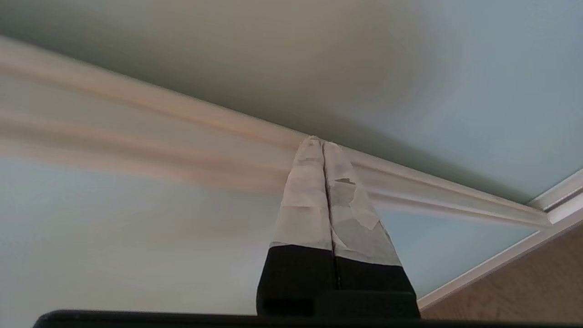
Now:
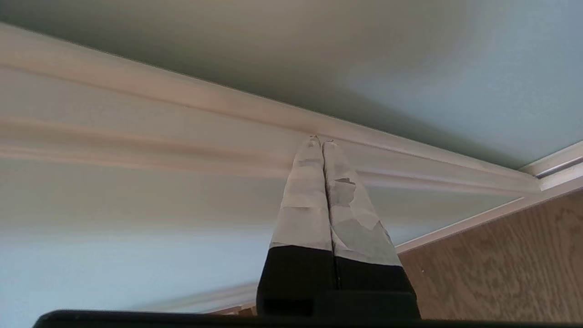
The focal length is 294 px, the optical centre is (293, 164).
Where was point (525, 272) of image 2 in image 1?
out of view
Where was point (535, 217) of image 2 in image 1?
[461, 304]
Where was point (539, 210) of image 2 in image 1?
[463, 297]
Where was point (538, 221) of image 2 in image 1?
[464, 307]
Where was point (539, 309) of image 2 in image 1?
out of view
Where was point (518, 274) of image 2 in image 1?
out of view
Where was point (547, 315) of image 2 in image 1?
out of view
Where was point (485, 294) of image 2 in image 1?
out of view
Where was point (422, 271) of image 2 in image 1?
out of view
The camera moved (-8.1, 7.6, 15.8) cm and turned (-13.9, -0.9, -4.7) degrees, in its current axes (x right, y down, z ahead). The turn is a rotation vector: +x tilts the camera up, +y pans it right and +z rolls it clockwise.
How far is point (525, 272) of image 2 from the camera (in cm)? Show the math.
Match in image 1: out of view, so can't triangulate
Estimated depth ≈ 52.3 cm
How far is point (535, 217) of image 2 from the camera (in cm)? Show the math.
Match in image 1: (461, 304)
Lens distortion: small
Corrected for the turn = (461, 304) rotated by (13.9, 0.9, 4.7) degrees = (444, 237)
Disparity in x = 444 - 535 = -91 px
Pixels from centre = 444 - 293 = 151 px
Depth = (focal length × move right - pixels from centre × move ahead) / disparity = (294 × (-8.1) - 151 × 15.8) / (-91) = (-2381.4 - 2385.8) / (-91) = -4767.2 / (-91) = 52.4 cm
